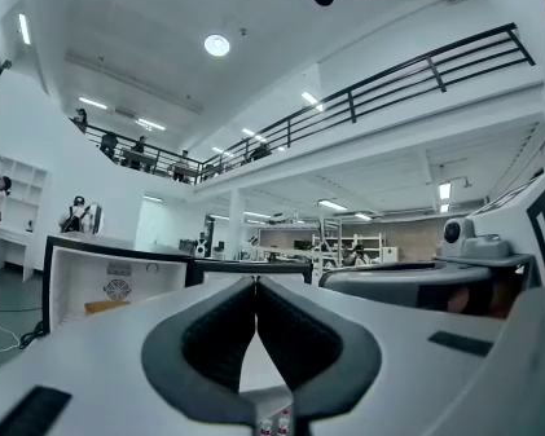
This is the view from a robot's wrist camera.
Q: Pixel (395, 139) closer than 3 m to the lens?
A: Yes.
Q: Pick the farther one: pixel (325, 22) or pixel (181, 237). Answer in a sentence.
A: It's pixel (181, 237).
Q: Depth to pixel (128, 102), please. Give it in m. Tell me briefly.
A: About 4.62 m from the camera.
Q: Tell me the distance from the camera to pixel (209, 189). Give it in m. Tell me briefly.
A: Approximately 4.90 m.
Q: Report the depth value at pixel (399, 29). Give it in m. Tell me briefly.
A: About 1.99 m from the camera.
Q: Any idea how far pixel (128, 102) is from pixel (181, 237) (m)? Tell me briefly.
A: 4.76 m
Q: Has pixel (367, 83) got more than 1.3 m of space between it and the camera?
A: Yes.
